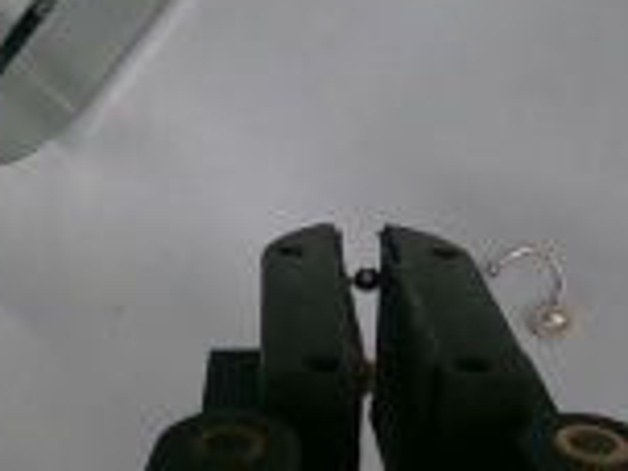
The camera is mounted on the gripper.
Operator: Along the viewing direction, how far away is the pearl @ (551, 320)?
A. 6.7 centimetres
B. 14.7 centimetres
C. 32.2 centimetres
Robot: B. 14.7 centimetres
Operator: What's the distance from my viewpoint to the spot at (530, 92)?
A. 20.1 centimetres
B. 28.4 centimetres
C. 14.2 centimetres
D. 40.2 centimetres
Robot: C. 14.2 centimetres
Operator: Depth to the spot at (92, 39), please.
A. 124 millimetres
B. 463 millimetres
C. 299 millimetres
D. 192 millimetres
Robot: A. 124 millimetres
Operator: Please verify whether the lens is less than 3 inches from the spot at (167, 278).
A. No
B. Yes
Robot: A. No
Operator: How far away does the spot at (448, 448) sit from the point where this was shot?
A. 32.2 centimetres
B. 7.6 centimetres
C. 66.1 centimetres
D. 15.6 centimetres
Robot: B. 7.6 centimetres
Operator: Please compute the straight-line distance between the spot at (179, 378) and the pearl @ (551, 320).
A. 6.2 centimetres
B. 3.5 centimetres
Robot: A. 6.2 centimetres
